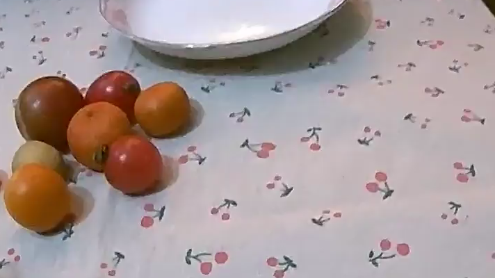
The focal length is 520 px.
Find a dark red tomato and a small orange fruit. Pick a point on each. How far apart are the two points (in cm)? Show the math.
Dark red tomato: pixel (117, 87), depth ≈ 28.1 cm
Small orange fruit: pixel (98, 124), depth ≈ 25.7 cm
Offset in the image plane ≈ 2.4 cm
Depth offset = 28.1 - 25.7 = 2.4 cm
Total distance = sqrt(offset in the image plane^2 + depth offset^2) = sqrt(2.4^2 + 2.4^2) = 3.4 cm
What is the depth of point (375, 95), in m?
0.30
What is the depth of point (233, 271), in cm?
22.4
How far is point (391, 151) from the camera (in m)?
0.27
